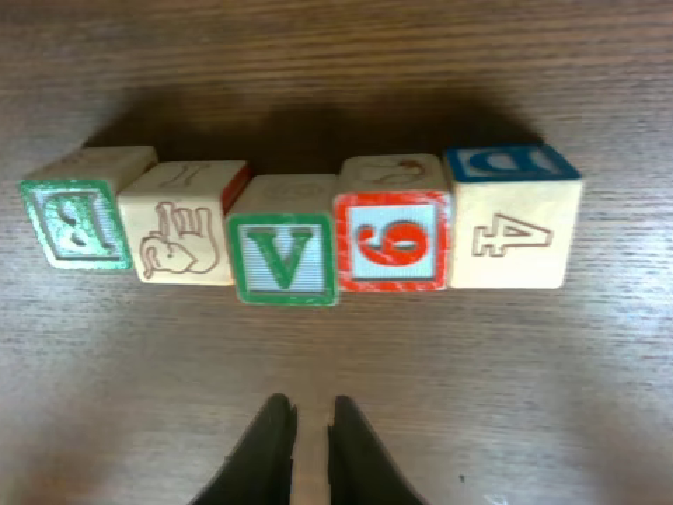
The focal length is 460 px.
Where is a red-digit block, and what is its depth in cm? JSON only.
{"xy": [391, 201], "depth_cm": 11.4}
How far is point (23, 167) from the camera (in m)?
0.161
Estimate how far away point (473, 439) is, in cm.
19.2
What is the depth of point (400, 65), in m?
0.126
